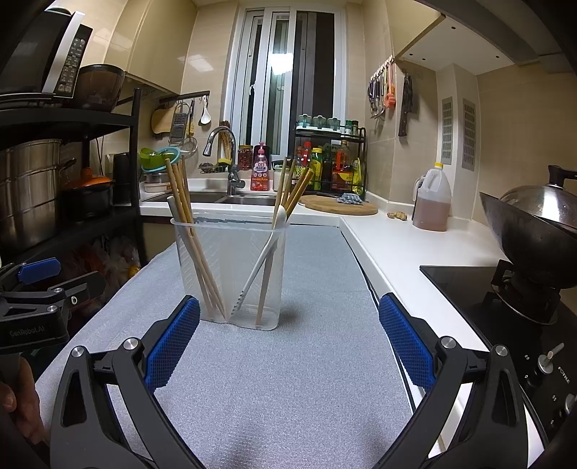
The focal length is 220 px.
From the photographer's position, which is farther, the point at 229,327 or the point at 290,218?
the point at 290,218

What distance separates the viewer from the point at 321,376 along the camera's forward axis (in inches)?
8.66

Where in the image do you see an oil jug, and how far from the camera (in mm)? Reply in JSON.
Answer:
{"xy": [432, 198], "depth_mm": 643}

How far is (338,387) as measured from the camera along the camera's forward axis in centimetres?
20.3

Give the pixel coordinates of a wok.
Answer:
(526, 231)

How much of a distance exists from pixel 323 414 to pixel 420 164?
0.921 metres

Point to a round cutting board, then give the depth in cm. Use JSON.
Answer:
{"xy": [339, 206], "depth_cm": 83.5}

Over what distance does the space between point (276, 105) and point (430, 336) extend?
146.6cm

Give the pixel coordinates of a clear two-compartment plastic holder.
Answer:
(234, 267)

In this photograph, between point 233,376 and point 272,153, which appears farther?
point 272,153

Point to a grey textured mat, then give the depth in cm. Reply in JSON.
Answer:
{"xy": [288, 360], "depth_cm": 24.3}

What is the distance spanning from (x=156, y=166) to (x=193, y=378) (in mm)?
1189

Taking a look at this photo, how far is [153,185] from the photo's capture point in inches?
42.95

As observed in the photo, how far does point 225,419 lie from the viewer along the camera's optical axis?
0.511 feet

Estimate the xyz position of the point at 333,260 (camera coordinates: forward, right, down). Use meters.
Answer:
(0.517, 0.106, 0.058)

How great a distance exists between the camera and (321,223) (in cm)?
76.0

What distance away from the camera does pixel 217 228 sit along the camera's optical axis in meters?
0.253

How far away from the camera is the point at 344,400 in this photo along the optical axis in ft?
0.605

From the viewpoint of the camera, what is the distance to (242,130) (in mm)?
1317

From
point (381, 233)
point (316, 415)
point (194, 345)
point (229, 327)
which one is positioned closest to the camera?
point (316, 415)

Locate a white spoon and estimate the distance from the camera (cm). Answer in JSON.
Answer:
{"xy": [279, 216], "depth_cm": 24.9}

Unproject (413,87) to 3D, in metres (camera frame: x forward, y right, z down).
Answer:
(0.659, 0.523, -0.624)

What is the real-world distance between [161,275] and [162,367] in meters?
0.399
